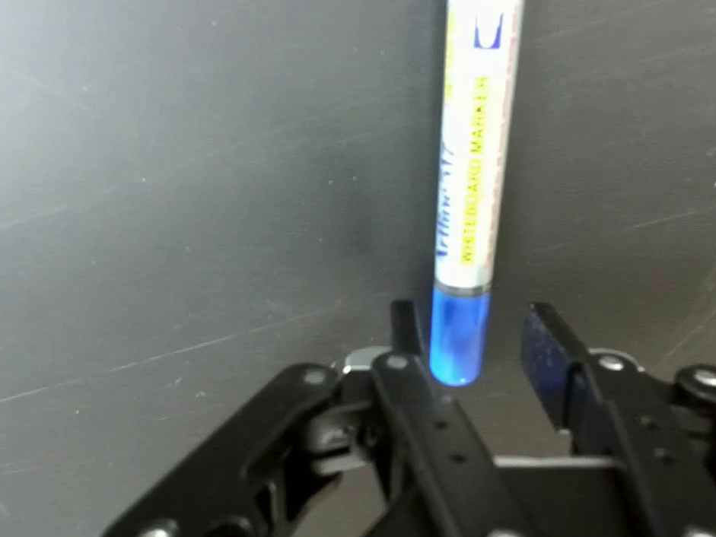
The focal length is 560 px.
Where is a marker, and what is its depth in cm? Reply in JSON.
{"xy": [464, 335], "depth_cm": 17.3}
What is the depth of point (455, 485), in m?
0.081
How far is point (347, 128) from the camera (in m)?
0.161
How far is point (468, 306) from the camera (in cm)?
16.8
